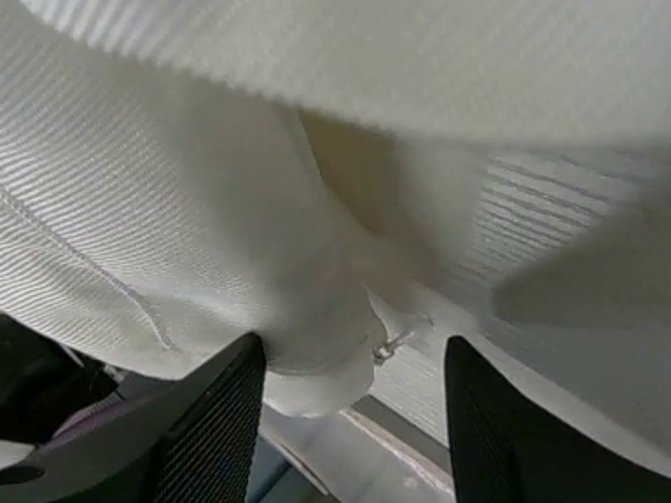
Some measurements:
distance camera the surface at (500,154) 3.8 in
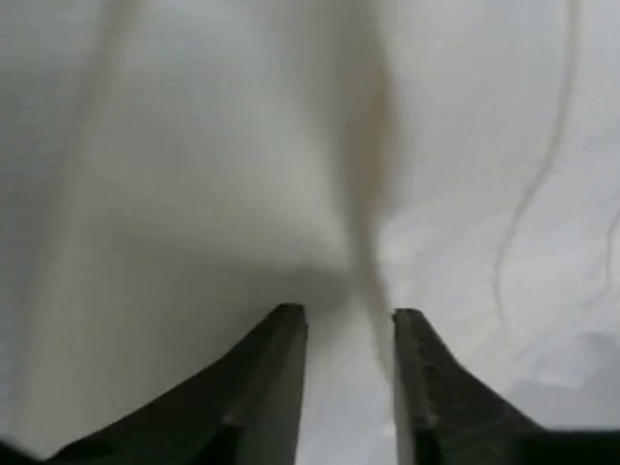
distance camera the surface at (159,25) 4.6 in
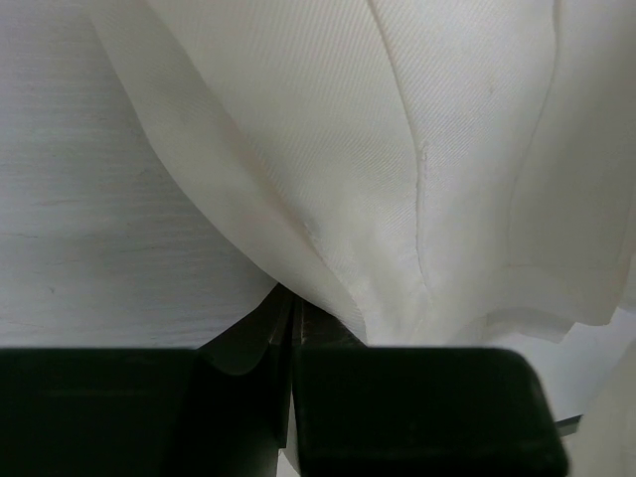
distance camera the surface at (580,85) 5.4 in
